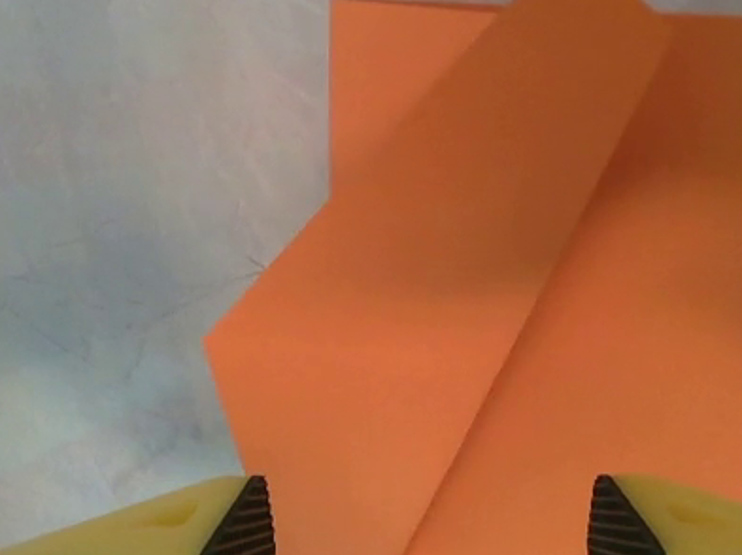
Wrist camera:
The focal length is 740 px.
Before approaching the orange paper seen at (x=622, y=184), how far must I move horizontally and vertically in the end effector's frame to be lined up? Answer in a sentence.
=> Shift 3.1 centimetres to the right and 2.7 centimetres up.
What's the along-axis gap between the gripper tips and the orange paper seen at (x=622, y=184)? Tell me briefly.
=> 4.3 centimetres in the pointing direction.
